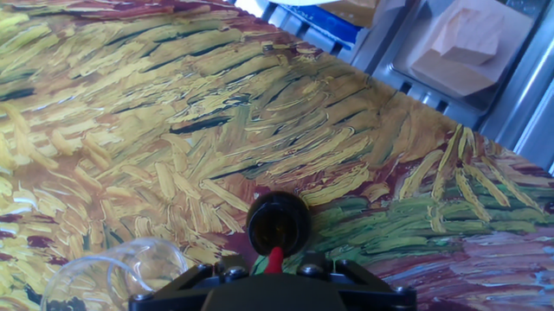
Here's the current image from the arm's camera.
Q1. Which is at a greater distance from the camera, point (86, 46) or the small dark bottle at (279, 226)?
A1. Farther: point (86, 46)

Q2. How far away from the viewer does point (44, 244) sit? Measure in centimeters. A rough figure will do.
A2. Point (44, 244) sits about 40 centimeters away.

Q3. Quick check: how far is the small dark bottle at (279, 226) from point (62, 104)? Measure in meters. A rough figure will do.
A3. Approximately 0.27 meters.

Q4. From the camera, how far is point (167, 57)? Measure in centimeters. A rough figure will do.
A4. Estimated at 40 centimeters.

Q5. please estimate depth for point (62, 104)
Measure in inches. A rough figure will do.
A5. About 16 inches.

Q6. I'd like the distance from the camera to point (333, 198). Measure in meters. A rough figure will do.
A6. Point (333, 198) sits about 0.39 meters away.

